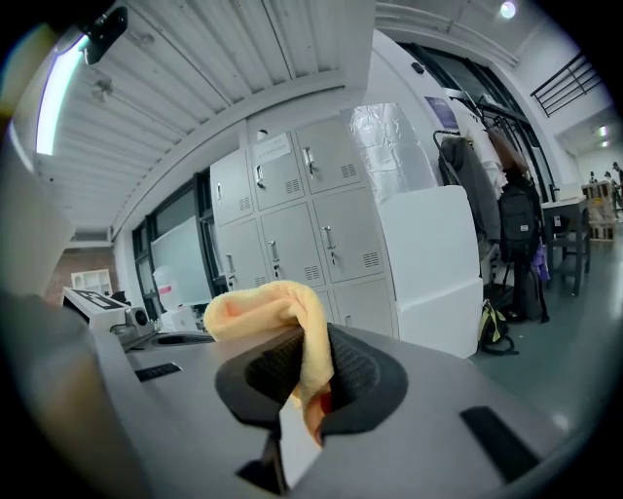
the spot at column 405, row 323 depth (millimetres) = 632
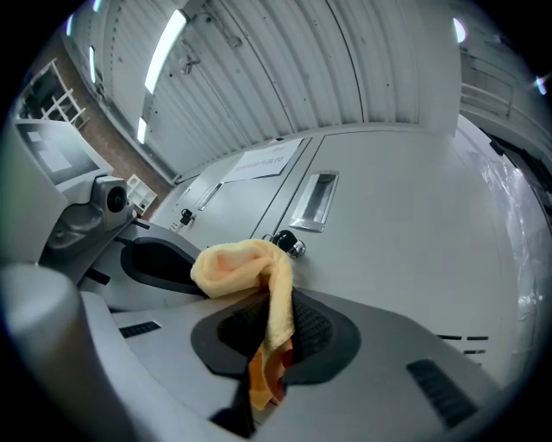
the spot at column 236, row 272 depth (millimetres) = 101
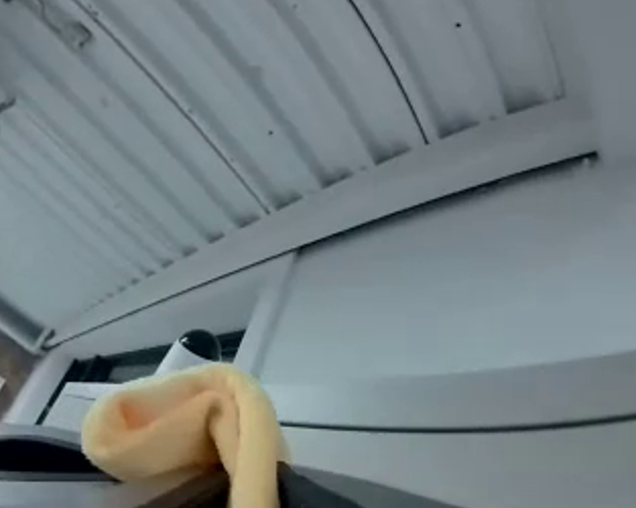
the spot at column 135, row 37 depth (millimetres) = 954
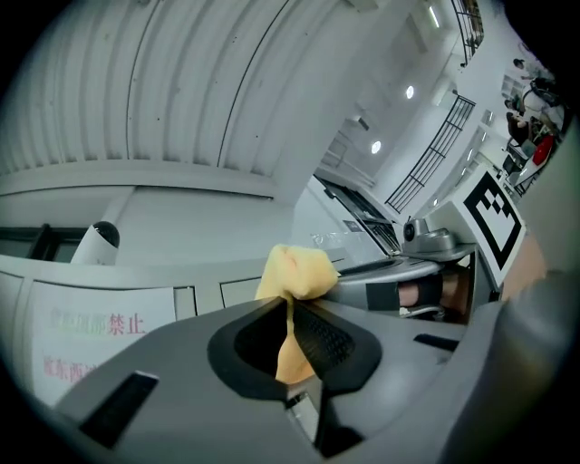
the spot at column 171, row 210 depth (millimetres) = 688
